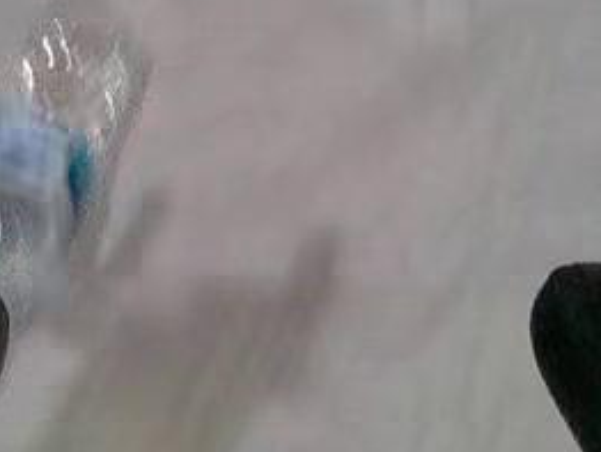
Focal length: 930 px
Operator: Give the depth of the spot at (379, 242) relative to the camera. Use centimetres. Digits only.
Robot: 38.0
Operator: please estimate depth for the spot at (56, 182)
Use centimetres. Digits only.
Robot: 41.4
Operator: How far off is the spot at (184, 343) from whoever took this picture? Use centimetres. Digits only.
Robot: 36.8
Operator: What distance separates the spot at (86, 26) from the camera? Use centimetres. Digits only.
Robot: 49.9
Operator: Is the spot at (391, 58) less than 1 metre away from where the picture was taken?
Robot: Yes.
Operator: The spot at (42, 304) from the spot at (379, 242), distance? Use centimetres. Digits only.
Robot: 14.6
